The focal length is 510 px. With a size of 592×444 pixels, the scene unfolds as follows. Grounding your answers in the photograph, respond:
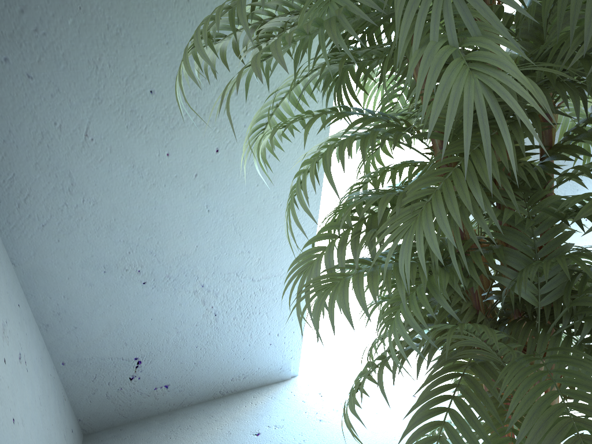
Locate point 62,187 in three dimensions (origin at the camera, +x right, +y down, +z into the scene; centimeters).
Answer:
(-73, -11, 161)

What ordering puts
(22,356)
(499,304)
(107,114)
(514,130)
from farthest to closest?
(499,304), (22,356), (107,114), (514,130)

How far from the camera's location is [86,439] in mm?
2457

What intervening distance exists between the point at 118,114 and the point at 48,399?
1.12m

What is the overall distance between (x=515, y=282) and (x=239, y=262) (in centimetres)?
140

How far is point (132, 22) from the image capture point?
136 cm

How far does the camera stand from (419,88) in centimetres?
59

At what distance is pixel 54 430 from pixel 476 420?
5.51 ft

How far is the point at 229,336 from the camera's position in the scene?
2.39 m

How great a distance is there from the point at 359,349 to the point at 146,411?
4.06 ft

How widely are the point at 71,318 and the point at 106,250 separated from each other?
1.19 feet

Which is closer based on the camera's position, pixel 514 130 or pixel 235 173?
pixel 514 130

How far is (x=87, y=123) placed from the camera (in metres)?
1.50

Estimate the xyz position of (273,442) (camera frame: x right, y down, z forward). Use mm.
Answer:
(-95, 939, 2182)

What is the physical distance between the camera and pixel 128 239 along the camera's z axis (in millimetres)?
1826

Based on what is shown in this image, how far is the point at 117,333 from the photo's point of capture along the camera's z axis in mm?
2120

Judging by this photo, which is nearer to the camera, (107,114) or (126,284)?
(107,114)

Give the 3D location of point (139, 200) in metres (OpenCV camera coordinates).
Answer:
(-0.53, -0.07, 1.73)

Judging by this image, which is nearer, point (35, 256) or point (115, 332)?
point (35, 256)

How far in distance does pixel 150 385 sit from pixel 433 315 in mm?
1979

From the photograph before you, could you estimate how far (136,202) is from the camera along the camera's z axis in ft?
5.69

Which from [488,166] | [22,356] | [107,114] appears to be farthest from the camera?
[22,356]

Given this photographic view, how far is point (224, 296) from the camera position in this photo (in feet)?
7.22
